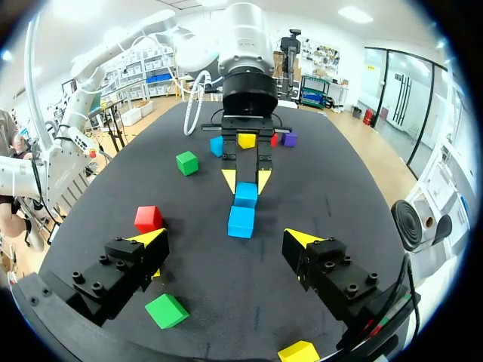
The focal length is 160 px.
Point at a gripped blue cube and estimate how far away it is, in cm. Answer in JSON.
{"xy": [247, 191], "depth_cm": 22.3}
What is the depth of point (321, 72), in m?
3.165
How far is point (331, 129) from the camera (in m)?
0.478
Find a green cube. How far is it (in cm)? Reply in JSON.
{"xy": [186, 160], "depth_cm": 27.8}
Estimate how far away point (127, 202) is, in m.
0.235
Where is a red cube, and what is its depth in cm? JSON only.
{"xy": [148, 222], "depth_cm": 17.8}
